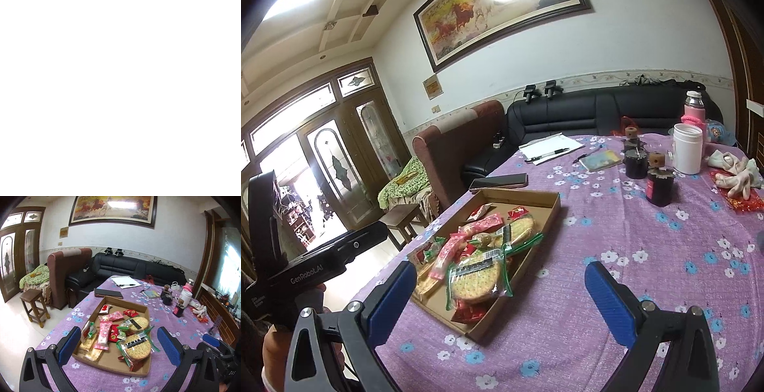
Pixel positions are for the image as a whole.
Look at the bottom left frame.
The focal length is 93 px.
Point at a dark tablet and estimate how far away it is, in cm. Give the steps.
Pixel: (107, 293)
Endpoints: (94, 292), (122, 295)
Span in pixels = sqrt((122 - 94)**2 + (295 - 292)**2) = 28 px
Actual span ~ 15.7 cm
Distance from the camera = focal length * actual span / span in pixels = 93 * 15.7 / 28 = 52.1 cm
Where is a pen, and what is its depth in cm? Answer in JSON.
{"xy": [126, 285], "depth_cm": 66.4}
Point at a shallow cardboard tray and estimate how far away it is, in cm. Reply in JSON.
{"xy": [111, 364], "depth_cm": 20.7}
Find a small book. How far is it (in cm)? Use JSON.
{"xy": [151, 294], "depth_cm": 60.8}
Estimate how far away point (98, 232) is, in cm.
149.9
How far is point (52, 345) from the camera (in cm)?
6.1
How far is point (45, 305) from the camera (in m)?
1.042
